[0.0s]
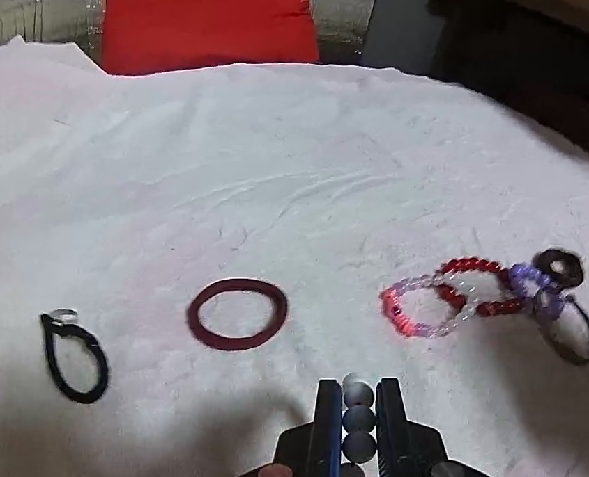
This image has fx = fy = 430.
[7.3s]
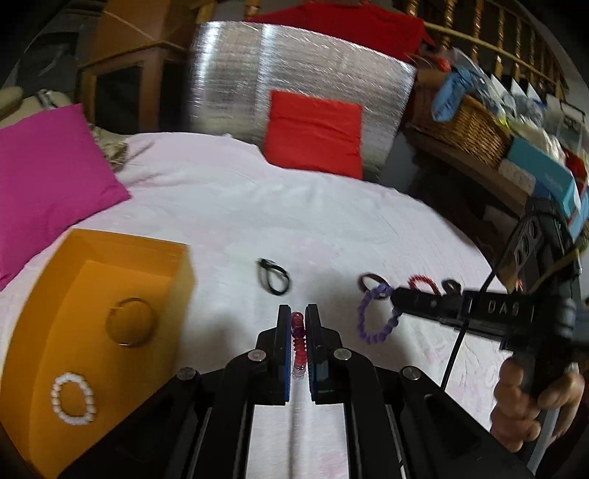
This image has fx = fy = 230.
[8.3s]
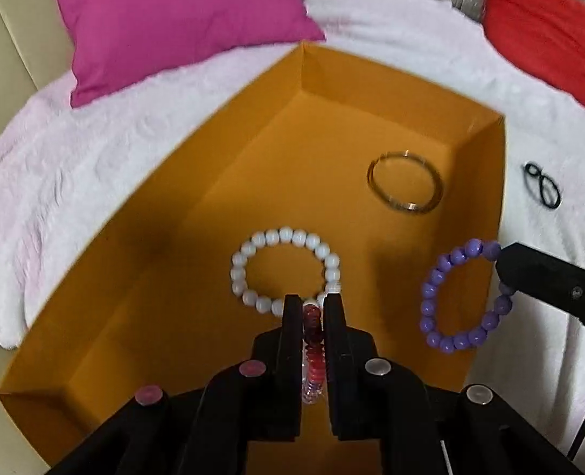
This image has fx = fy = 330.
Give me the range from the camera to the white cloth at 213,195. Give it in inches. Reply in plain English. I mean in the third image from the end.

Looks like 12.6 inches.

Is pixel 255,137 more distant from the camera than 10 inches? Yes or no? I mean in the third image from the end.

yes

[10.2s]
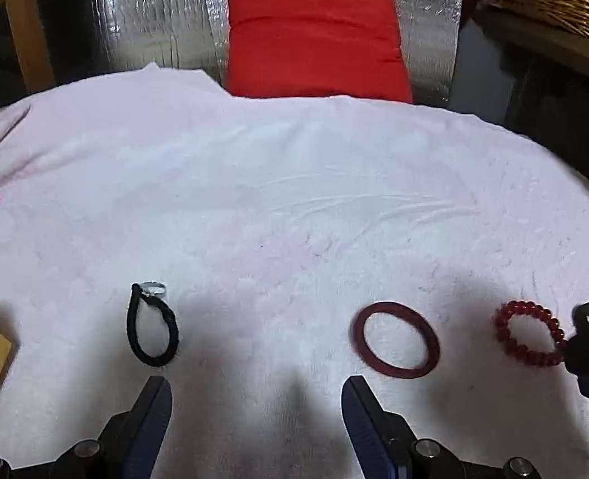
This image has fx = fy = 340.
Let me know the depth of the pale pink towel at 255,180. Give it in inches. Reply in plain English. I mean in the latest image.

The depth is 12.7 inches.

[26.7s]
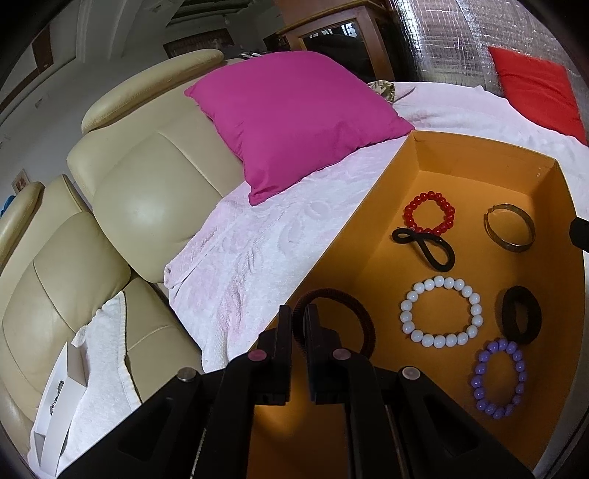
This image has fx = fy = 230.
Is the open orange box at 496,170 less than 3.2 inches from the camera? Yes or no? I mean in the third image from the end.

no

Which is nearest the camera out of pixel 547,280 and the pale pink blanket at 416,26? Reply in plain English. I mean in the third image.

The closer one is pixel 547,280.

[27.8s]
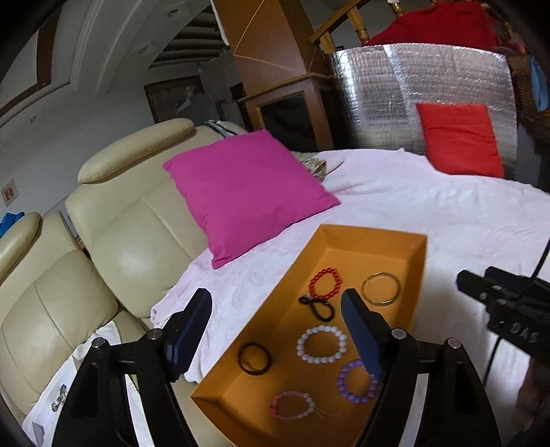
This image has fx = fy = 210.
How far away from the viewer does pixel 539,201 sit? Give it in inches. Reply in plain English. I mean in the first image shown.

About 15.1 inches from the camera.

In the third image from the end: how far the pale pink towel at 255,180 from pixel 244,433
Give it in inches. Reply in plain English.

Approximately 9.1 inches.

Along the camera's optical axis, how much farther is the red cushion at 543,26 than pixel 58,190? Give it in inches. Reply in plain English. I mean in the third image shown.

By about 12.8 inches.

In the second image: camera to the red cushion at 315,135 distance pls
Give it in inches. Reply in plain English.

Somewhere near 31.2 inches.

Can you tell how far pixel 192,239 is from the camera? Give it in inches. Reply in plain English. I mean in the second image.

13.1 inches or so.

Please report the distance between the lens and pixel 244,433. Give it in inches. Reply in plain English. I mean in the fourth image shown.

It's 5.7 inches away.

